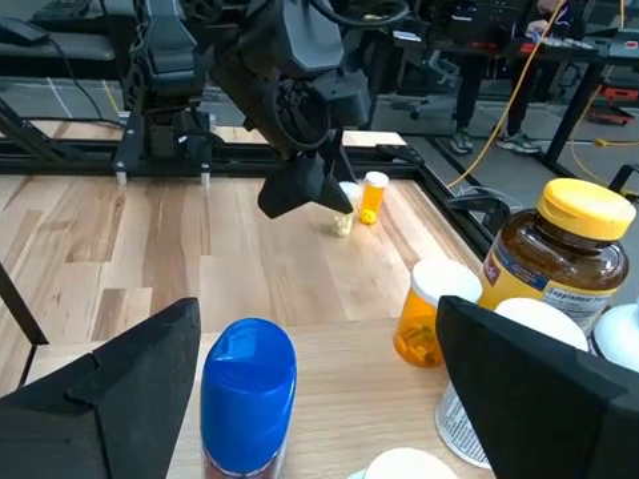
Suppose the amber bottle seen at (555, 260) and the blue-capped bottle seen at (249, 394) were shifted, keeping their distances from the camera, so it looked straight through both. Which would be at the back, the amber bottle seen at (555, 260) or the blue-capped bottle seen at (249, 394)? The amber bottle
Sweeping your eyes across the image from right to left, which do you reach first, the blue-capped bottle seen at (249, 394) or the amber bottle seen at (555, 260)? The amber bottle
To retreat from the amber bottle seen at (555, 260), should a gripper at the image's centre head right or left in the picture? Left
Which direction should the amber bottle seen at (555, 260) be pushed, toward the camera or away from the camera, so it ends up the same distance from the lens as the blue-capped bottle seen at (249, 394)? Toward the camera
